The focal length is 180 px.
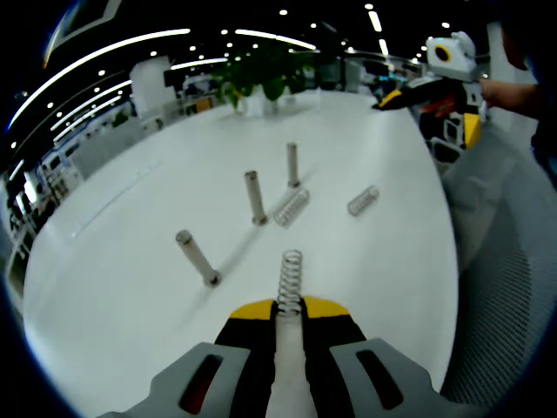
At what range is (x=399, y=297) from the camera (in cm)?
11.8

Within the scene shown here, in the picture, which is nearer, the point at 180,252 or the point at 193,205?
the point at 180,252

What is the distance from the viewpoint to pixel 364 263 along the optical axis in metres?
0.15

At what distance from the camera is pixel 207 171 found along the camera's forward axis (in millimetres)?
301

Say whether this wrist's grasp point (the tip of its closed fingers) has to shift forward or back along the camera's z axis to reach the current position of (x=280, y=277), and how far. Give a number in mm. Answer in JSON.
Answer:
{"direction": "forward", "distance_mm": 20}

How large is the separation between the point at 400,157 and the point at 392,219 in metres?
0.20

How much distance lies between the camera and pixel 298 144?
1.163 feet

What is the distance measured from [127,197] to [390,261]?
0.44 metres

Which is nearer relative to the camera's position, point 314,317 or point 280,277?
point 314,317

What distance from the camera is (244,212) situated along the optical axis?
210 mm

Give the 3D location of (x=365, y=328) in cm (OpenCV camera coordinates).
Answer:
(5.9, 8.3, 10.5)

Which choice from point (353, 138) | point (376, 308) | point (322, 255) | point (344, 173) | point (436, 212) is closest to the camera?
point (376, 308)

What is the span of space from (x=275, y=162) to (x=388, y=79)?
4.99 meters

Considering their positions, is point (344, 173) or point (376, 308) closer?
point (376, 308)

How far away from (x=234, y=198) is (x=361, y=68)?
5.56m

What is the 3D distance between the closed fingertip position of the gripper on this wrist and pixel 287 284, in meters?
0.02

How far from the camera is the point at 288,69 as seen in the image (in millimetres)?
475

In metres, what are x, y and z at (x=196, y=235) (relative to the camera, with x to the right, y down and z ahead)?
(-0.097, 0.024, 0.187)

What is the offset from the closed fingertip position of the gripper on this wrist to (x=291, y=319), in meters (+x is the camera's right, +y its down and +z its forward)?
(0.002, 0.018, 0.003)

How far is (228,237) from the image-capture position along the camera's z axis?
18.3cm

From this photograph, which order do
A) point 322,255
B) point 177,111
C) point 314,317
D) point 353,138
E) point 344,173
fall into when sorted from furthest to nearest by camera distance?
1. point 177,111
2. point 353,138
3. point 344,173
4. point 322,255
5. point 314,317

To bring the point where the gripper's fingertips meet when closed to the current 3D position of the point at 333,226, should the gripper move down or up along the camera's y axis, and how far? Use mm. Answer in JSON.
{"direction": "up", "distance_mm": 45}

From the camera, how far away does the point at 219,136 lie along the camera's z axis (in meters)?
0.46

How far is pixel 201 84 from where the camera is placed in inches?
161.77

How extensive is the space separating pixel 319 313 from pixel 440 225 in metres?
0.20

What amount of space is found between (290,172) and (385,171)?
160 mm

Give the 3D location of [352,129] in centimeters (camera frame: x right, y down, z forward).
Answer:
(17.8, -22.2, 43.1)
